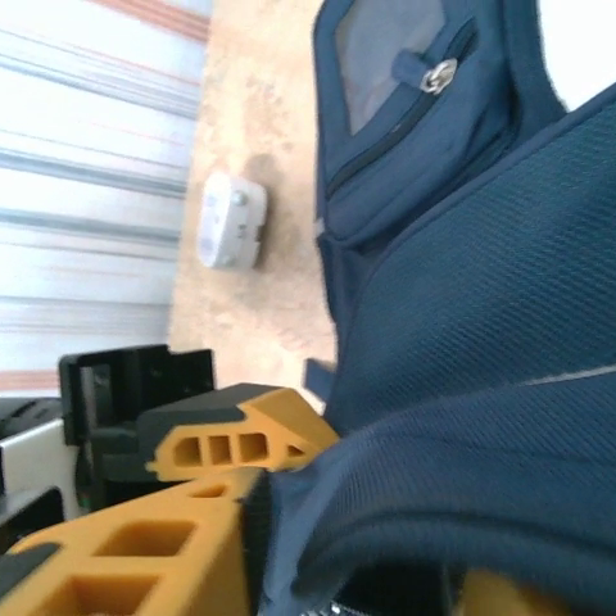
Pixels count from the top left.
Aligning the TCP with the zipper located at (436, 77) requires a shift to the right.
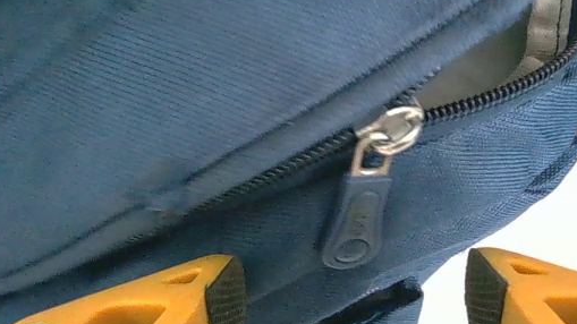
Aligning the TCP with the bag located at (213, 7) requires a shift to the left.
